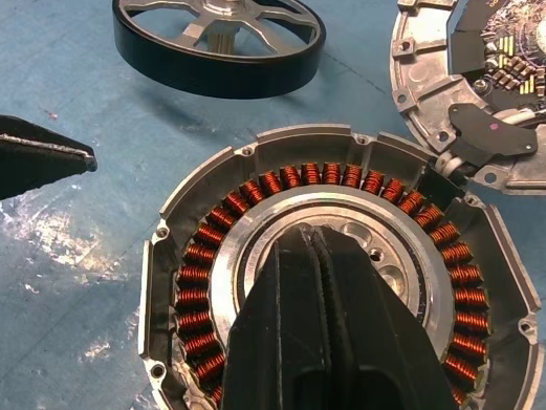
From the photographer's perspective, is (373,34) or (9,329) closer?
(9,329)

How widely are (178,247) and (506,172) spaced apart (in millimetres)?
91

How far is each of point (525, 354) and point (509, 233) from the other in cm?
6.1

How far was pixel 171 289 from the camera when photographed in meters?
0.110

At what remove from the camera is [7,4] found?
0.215m

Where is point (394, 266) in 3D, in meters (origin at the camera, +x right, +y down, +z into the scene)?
(0.032, 0.016, 0.109)

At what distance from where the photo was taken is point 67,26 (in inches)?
8.08

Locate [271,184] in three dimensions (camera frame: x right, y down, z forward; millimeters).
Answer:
(0, -6, 124)

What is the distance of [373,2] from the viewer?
21.5cm

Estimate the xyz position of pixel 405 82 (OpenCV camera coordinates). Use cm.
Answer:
(4.2, -3.9, 13.0)

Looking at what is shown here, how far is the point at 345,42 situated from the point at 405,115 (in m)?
0.087

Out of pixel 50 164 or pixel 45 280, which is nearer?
pixel 50 164

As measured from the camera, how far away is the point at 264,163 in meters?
0.128

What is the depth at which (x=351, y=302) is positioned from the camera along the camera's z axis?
68 millimetres

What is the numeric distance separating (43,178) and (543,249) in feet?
0.511

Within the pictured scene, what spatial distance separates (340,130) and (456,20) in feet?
0.164

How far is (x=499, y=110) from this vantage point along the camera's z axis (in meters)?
0.119

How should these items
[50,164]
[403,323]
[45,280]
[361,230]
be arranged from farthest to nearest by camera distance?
[45,280] > [361,230] > [50,164] > [403,323]

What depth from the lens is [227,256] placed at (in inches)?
4.40

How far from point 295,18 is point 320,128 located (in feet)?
0.254

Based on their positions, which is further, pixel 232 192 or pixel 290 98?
pixel 290 98

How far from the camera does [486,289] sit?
110 mm

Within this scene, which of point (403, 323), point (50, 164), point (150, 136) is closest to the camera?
point (403, 323)
